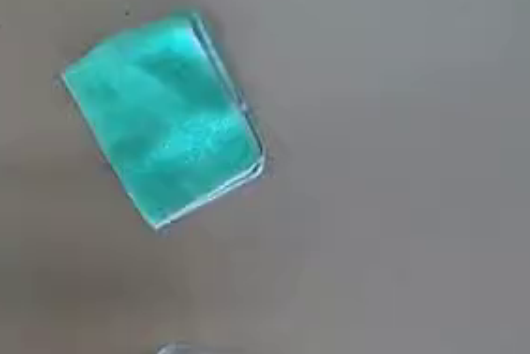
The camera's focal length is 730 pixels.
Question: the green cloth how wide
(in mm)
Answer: 116 mm

